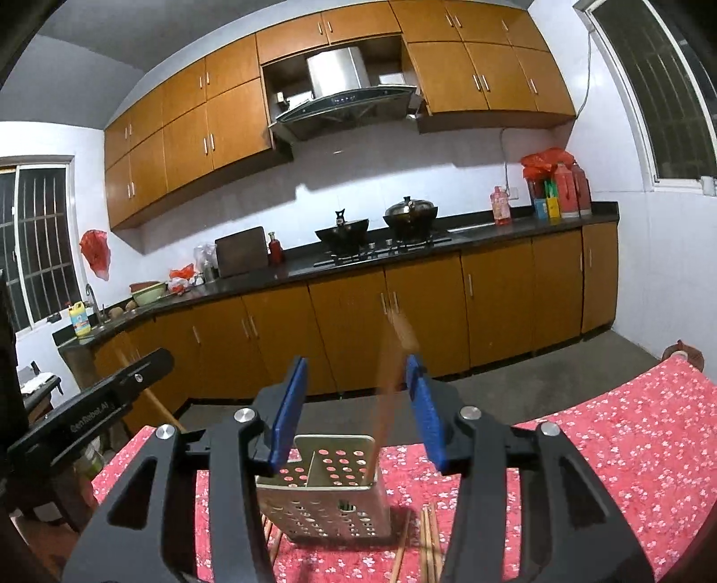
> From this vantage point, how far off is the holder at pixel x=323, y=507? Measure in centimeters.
19 centimeters
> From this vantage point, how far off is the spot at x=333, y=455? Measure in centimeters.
23 centimeters
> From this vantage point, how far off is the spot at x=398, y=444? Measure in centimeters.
108 centimeters
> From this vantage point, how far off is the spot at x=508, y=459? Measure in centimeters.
6 centimeters
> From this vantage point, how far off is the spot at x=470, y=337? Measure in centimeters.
136 centimeters
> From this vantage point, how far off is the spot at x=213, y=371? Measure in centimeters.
152 centimeters
